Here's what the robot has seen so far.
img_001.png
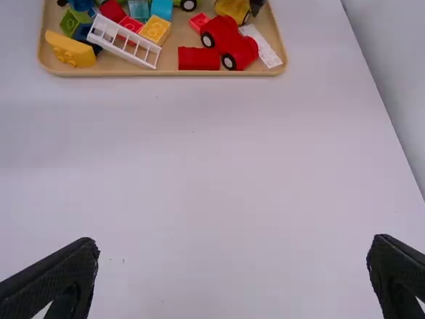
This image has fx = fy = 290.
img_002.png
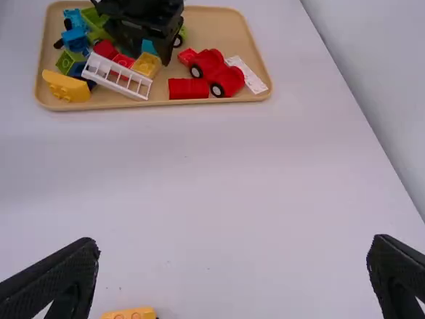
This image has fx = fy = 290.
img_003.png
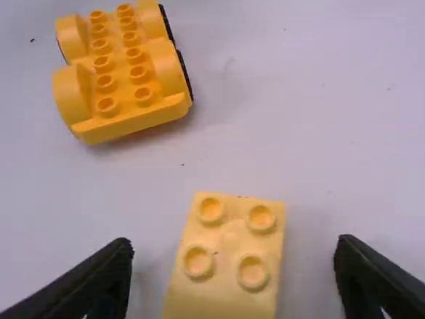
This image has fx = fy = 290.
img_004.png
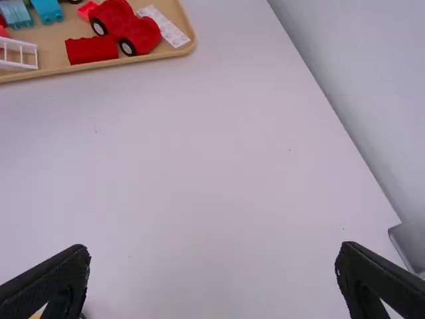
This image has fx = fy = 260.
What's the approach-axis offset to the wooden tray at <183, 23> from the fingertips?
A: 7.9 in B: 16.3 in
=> B
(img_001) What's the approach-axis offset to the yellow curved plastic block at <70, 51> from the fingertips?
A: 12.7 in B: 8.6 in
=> A
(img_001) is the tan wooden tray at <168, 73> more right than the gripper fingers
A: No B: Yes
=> A
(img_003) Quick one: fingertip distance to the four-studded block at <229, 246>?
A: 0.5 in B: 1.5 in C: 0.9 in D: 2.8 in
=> A
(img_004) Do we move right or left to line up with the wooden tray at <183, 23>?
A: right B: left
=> B
